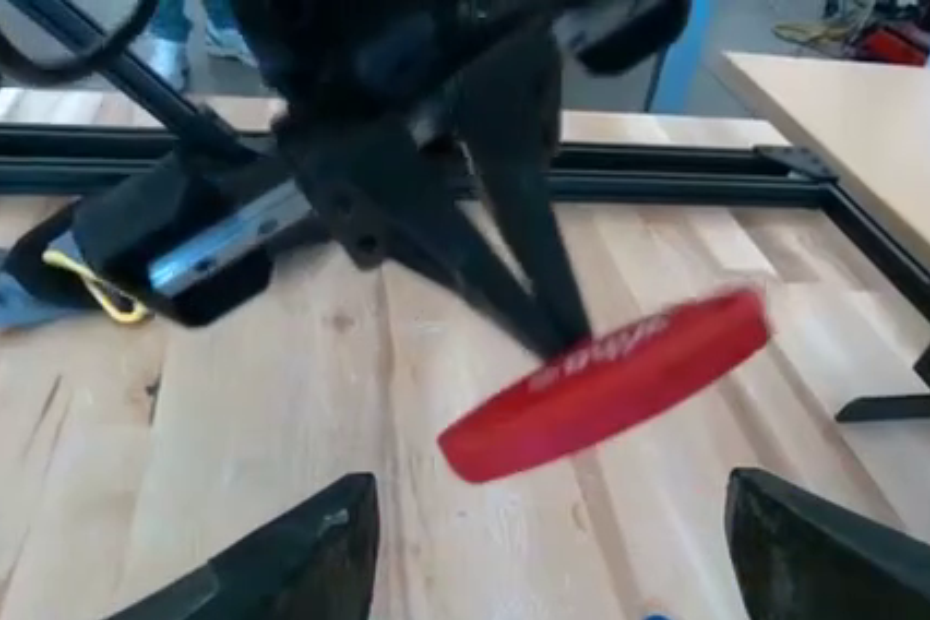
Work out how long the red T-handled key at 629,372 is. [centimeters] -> 7.3
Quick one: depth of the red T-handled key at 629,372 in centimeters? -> 14.4
